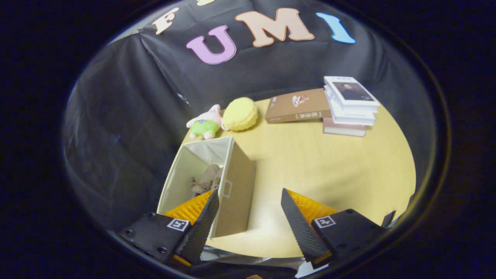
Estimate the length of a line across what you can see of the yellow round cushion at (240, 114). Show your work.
Real size ~ 14.8 cm
Endpoints: (223, 114), (257, 114)
Apparent size = 257 - 223 = 34 px
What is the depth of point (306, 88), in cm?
70.7
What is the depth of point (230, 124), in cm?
52.1
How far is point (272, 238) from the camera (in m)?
0.252
